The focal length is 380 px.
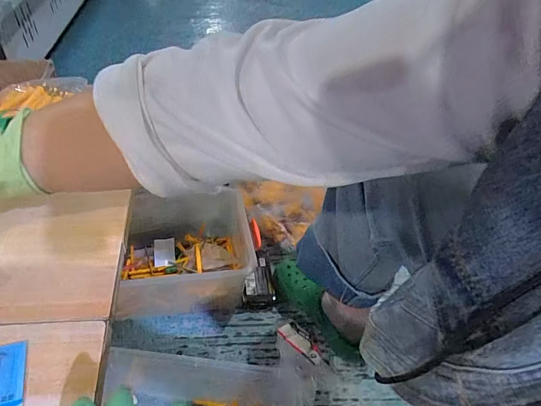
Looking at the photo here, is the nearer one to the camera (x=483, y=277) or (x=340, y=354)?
(x=483, y=277)

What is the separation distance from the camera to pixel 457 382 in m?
0.248

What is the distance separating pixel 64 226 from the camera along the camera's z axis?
0.346 meters

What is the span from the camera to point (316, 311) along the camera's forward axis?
2.609 ft

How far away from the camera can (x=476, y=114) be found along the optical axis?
19.7 centimetres

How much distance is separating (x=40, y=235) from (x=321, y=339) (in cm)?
60.0

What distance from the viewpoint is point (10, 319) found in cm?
27.3

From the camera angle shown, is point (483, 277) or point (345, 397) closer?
point (483, 277)

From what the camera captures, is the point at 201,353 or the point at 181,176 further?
the point at 201,353

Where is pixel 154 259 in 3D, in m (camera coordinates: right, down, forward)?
(-0.261, 0.126, 0.807)

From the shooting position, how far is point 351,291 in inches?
25.19

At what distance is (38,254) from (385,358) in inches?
13.90

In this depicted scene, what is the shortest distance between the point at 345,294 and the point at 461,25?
0.524m

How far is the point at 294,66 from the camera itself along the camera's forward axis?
0.701 ft

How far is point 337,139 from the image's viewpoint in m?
0.221

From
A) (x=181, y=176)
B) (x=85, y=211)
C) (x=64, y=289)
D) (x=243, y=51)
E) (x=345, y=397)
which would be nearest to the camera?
(x=243, y=51)

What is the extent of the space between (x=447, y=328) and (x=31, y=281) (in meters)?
0.328

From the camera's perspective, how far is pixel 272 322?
800 millimetres

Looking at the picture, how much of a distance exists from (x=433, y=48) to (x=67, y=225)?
0.332 meters

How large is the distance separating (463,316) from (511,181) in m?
0.099

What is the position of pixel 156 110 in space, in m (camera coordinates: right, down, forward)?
(-0.073, -0.059, 0.230)

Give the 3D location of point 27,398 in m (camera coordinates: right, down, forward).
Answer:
(-0.168, 0.135, 0.236)

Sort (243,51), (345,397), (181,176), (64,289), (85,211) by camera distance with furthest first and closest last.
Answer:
(345,397)
(85,211)
(64,289)
(181,176)
(243,51)
